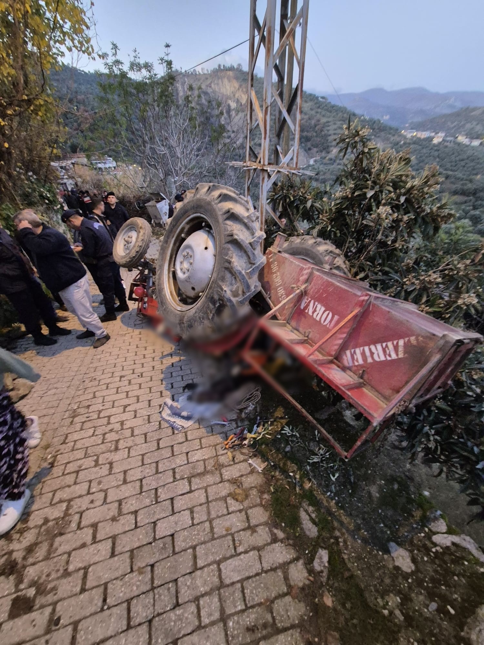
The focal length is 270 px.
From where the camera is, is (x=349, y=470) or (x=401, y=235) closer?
(x=349, y=470)

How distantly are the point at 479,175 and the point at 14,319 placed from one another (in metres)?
13.2

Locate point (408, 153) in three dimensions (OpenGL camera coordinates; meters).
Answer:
(2.63, 2.66, -4.25)

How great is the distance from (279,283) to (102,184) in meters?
16.6

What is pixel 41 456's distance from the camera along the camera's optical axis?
114 inches

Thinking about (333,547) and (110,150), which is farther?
(110,150)

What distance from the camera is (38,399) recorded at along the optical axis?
363cm

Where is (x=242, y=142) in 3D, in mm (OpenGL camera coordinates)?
(11, 12259, -18422)

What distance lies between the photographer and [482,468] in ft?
7.50

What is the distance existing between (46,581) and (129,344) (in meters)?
3.19

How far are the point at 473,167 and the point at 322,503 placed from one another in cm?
1236

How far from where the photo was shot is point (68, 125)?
35.6ft

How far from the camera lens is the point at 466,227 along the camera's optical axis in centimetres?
467

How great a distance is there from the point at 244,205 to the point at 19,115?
6682 mm

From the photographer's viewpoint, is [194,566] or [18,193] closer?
[194,566]

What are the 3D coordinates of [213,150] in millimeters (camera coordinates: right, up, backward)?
(-1744, 10656, -16703)

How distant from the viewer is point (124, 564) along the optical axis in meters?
2.13

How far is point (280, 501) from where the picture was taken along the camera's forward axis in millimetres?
2537

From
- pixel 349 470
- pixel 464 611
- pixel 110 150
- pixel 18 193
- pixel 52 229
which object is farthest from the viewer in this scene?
pixel 110 150

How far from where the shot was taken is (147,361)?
4344 mm

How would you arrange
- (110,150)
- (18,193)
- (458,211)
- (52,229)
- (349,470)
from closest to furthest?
1. (349,470)
2. (52,229)
3. (458,211)
4. (18,193)
5. (110,150)

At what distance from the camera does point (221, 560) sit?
2.16 meters

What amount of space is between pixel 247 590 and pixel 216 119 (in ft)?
69.6
